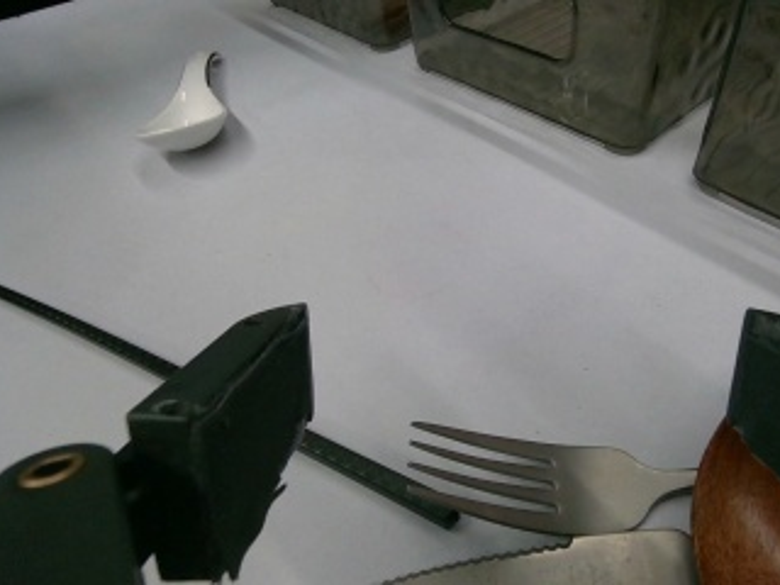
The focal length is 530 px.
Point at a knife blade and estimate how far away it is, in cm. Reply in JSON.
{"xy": [637, 556], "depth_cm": 12.2}
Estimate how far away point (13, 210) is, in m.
0.25
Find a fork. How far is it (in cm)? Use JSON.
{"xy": [595, 493], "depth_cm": 13.3}
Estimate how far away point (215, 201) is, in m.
0.24
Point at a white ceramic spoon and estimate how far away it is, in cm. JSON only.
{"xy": [186, 125], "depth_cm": 24.9}
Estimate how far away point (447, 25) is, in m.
0.26
